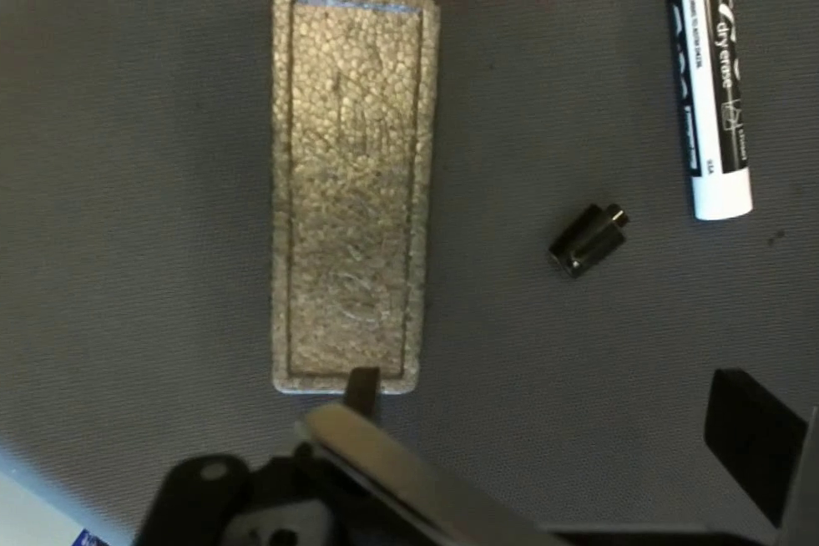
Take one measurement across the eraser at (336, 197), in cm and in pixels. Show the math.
Actual span ≈ 5.0 cm
Edge pixels: (272, 197), (429, 197)
Span in the image = 429 - 272 = 157 px
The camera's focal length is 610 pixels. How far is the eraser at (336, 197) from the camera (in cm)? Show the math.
Distance from the camera = focal length * actual span / span in the image = 610 * 5.0 / 157 = 19.4 cm
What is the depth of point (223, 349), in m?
0.23
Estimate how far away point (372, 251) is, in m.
0.20
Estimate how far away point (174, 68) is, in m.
0.21
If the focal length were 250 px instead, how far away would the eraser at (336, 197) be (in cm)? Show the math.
Distance from the camera = focal length * actual span / span in the image = 250 * 5.0 / 157 = 8.0 cm
